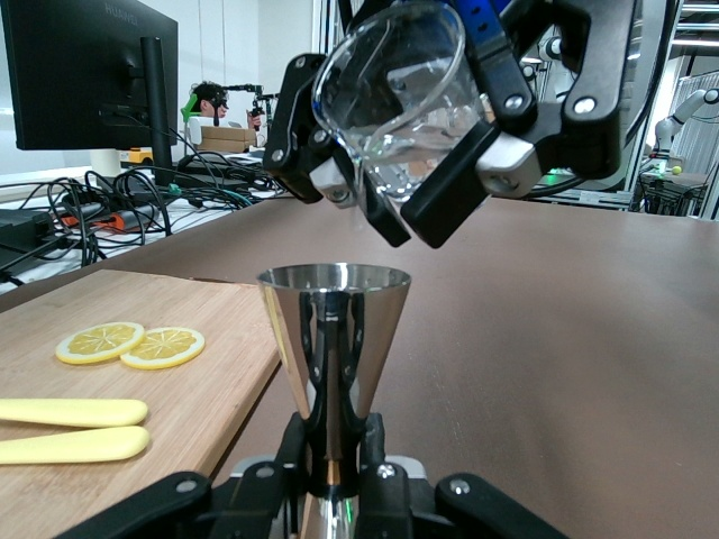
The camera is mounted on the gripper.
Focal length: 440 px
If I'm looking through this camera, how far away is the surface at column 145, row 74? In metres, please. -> 0.948 metres
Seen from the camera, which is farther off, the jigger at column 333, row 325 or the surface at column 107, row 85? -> The surface at column 107, row 85
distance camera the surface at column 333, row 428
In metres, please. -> 0.127 metres
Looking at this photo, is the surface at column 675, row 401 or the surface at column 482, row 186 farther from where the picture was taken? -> The surface at column 675, row 401
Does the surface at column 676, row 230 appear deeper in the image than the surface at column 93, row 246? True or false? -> True
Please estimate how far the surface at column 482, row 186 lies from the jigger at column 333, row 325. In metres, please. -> 0.086 metres
